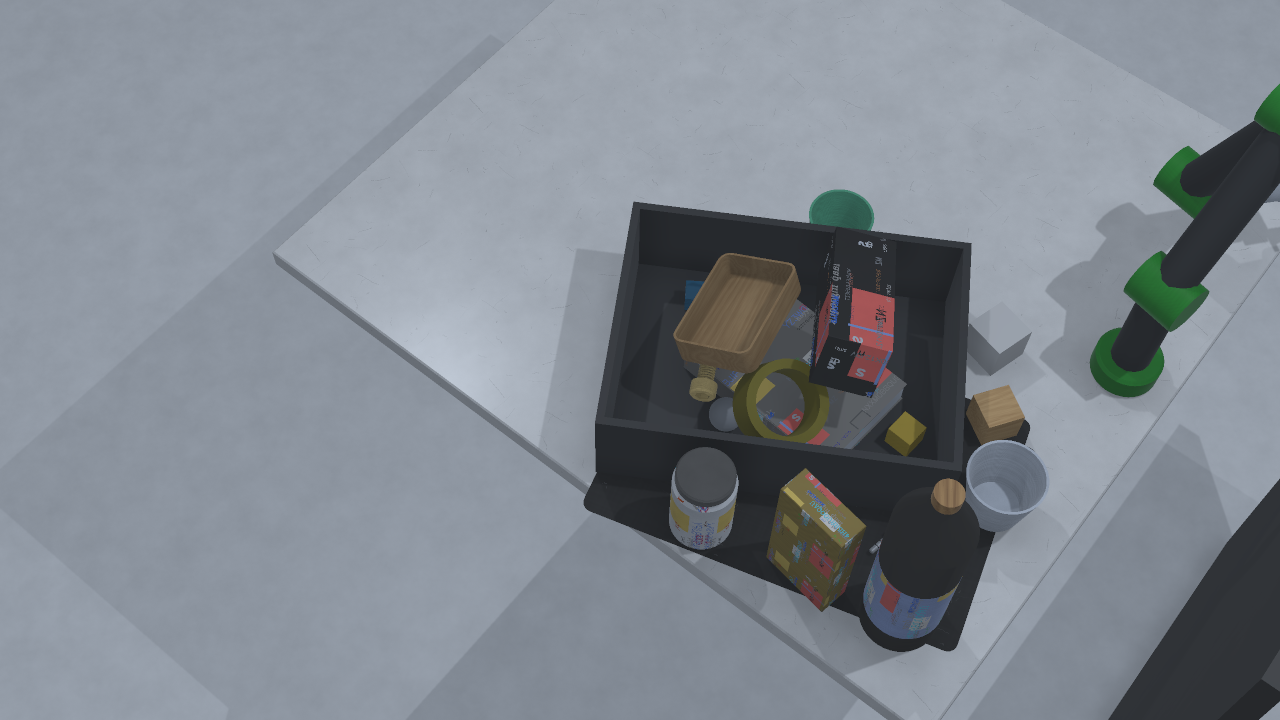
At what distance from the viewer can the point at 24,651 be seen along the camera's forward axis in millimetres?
2672

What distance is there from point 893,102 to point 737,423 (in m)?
0.570

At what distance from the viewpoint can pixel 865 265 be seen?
1824mm

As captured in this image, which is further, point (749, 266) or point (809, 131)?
point (809, 131)

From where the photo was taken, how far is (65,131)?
10.559 ft

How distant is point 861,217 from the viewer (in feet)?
6.435

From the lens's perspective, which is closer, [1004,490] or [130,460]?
[1004,490]

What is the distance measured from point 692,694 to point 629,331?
929 mm

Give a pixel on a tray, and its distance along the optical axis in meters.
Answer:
(737, 312), 1.855 meters

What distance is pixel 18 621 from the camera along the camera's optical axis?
2.698m

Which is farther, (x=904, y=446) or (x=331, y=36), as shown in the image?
(x=331, y=36)

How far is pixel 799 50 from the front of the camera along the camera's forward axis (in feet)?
7.128

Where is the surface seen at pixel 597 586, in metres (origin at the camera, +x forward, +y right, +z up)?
(2.746, -0.073, -0.389)

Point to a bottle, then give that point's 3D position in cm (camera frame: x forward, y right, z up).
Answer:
(918,566), at (154.9, 27.0, -20.0)

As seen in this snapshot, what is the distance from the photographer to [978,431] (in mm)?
1871

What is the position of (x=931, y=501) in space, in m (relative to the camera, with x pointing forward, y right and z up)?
(1.509, 0.275, -0.134)

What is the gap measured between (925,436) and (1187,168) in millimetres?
437

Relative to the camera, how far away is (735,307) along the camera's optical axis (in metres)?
1.861

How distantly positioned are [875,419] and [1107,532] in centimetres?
111.4
